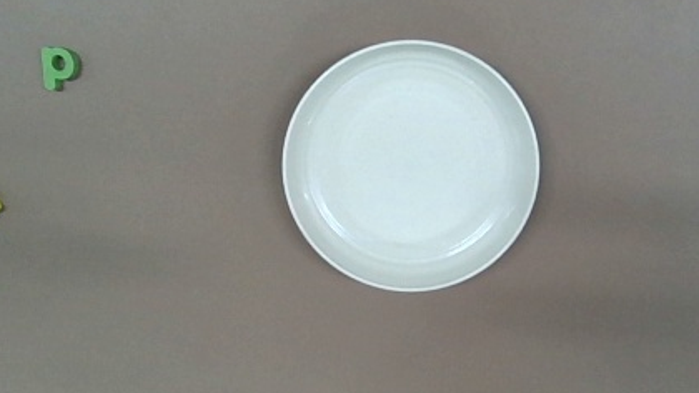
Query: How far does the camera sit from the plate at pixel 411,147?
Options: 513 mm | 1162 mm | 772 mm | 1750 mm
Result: 513 mm
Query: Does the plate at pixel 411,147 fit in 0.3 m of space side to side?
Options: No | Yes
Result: Yes
